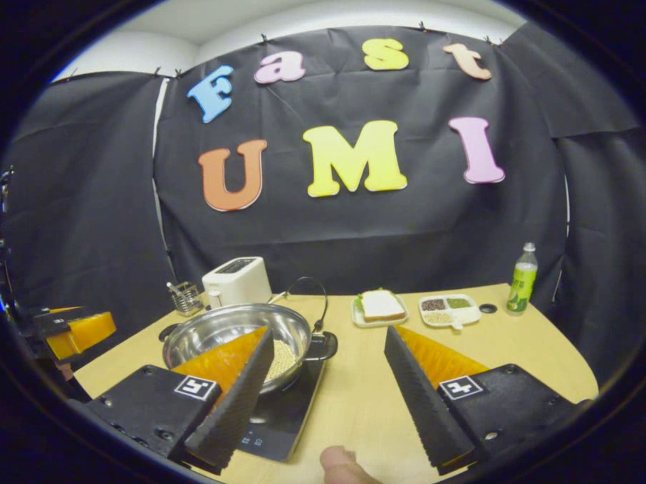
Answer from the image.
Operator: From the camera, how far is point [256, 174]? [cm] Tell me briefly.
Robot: The distance from the camera to point [256, 174] is 83.3 cm.
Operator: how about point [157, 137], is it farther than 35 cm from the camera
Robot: Yes.
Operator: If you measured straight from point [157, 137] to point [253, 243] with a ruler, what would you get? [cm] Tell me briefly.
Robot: A straight line from point [157, 137] to point [253, 243] would be 78.6 cm long.
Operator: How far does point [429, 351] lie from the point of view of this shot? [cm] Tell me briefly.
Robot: Looking through the camera, point [429, 351] is about 10.1 cm away.
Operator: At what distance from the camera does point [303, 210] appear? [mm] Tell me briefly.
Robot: Point [303, 210] sits 840 mm from the camera.
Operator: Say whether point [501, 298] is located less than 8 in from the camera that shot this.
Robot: No.
